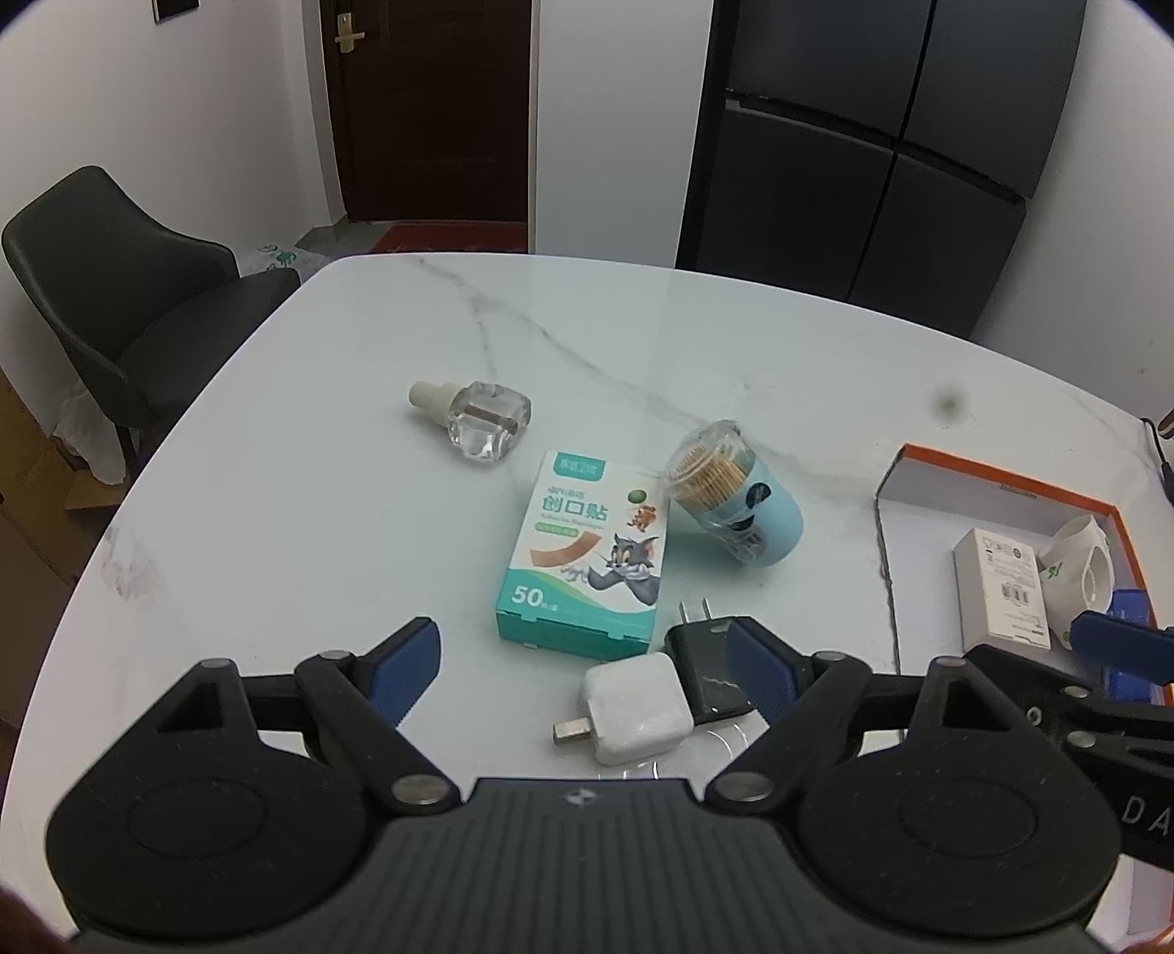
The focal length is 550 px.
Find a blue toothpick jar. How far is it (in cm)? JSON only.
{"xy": [734, 500], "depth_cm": 24.6}
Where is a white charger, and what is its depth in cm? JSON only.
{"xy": [639, 709], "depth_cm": 20.9}
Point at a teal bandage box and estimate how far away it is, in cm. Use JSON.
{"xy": [588, 555], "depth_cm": 24.8}
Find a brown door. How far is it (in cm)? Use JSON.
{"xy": [434, 111], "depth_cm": 159.1}
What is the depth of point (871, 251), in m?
1.070
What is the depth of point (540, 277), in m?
0.454
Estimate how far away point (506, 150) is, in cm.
170.8
